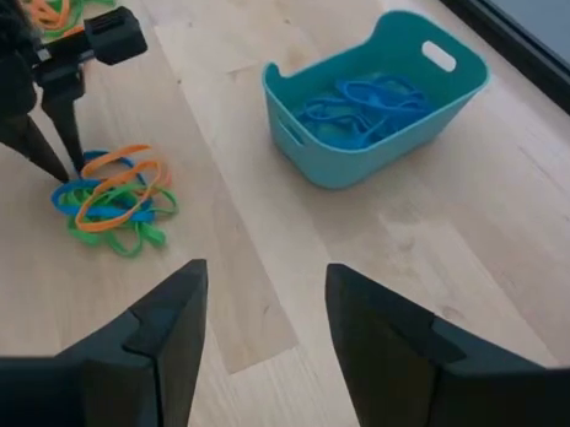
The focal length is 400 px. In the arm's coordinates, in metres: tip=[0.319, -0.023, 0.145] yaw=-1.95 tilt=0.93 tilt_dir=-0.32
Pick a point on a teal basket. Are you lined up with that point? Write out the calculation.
Teal basket: at (335, 168)
Going straight down, the gripper lands at: (270, 376)
Offset right in the image ≈ 0.050 m
Offset up in the image ≈ 0.125 m
Image right, in the arm's axes = (cos(yaw), sin(yaw)) = (cos(-1.95), sin(-1.95)) = (-0.370, -0.929)
Image up, in the arm's axes = (-sin(yaw), cos(yaw)) = (0.929, -0.370)
Move = offset right × image right + offset up × image up = 0.050 × (-0.370, -0.929) + 0.125 × (0.929, -0.370) = (0.098, -0.093) m
Target = tip + move = (0.319, -0.023) + (0.098, -0.093) = (0.417, -0.116) m
Length of the move = √(0.098² + (-0.093)²) = 0.135 m
Lined up (within 0.02 m)? 0.135 ≥ 0.02, so no
